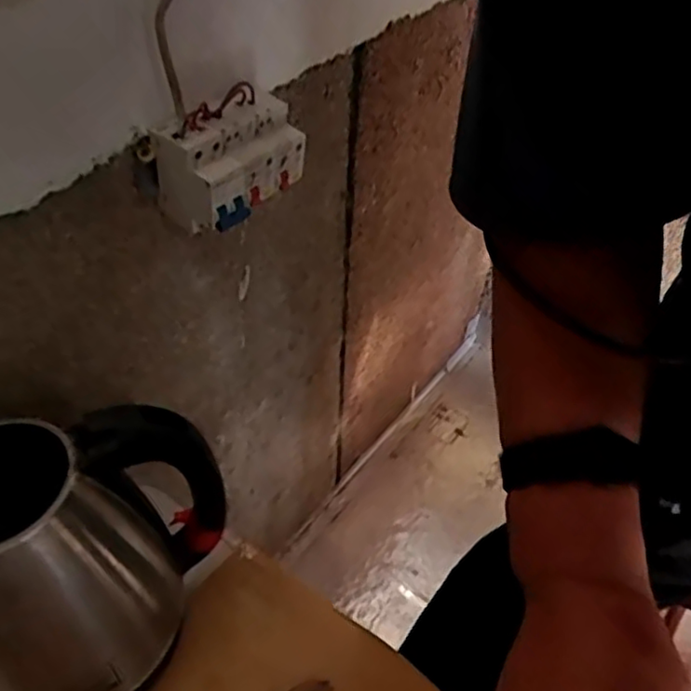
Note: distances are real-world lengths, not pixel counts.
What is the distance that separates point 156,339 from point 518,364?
1.264 feet

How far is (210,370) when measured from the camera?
719 mm

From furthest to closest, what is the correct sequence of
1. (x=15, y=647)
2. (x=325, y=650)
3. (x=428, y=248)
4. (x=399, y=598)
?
(x=399, y=598), (x=428, y=248), (x=325, y=650), (x=15, y=647)

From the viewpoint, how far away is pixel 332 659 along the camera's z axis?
524 millimetres

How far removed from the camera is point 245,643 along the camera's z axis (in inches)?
20.63

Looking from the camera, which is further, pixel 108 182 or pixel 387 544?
pixel 387 544

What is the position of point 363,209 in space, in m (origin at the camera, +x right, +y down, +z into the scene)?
(0.023, -0.170, 0.818)

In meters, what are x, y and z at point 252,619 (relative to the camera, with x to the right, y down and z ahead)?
(-0.075, 0.222, 0.533)

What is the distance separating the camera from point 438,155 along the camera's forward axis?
3.011 ft

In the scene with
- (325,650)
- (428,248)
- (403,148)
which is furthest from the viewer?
(428,248)

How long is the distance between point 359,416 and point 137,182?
0.730 m

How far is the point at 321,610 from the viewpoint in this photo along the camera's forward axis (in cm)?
54.5

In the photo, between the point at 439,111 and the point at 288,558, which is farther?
the point at 288,558

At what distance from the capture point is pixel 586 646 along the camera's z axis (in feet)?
0.911

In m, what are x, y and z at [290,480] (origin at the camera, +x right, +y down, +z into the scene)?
(-0.087, 0.212, 1.035)

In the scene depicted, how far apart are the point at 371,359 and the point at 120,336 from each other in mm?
552

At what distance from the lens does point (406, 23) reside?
0.693 meters

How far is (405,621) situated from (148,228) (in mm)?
876

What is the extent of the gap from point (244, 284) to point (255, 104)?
22.7 cm

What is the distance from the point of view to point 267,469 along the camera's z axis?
0.949 m

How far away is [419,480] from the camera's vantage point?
1276 mm

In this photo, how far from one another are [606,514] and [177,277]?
426 millimetres

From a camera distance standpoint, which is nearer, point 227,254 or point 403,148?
point 227,254
